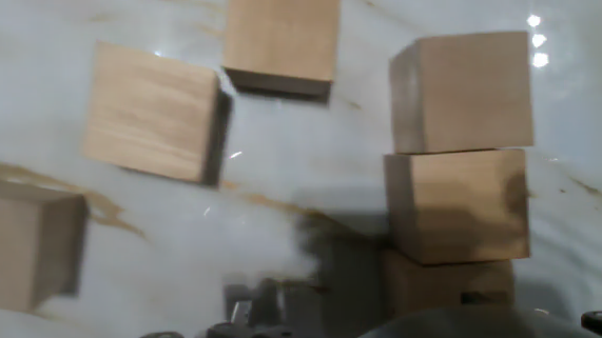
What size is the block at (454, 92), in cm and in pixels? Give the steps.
Real size ≈ 7.5 cm
Opposite edges: (391, 97), (529, 88)
Apparent size = √((529 - 391)² + (97 - 88)²) = 138 px
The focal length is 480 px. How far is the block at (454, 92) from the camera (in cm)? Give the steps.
Distance = focal length × real size / apparent size = 480 × 7.5 / 138 = 26.1 cm
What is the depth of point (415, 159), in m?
0.249
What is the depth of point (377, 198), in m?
0.310
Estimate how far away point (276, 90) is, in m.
0.290
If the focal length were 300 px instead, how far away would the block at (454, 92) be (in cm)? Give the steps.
Distance = focal length × real size / apparent size = 300 × 7.5 / 138 = 16.3 cm
